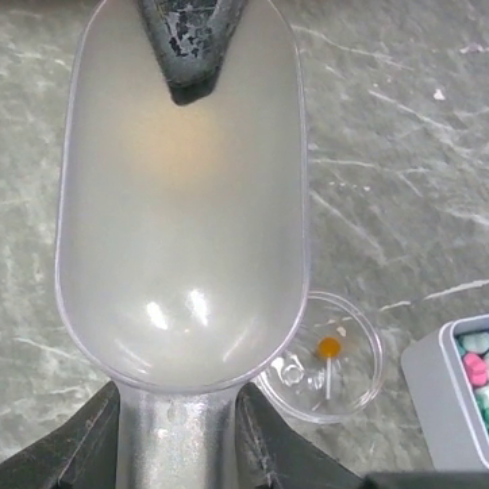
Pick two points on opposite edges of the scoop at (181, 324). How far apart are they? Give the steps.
Physical span ~ 5.0 cm
Edges: (66, 324), (296, 324)
Span in the image = 296 - 66 = 230 px
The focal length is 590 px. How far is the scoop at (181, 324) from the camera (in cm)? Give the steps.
Distance = focal length * physical span / span in the image = 590 * 5.0 / 230 = 12.8 cm
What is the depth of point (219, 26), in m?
0.140
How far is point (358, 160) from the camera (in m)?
0.486
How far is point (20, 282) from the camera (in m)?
0.396
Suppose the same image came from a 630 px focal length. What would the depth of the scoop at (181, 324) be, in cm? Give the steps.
Distance = focal length * physical span / span in the image = 630 * 5.0 / 230 = 13.7 cm
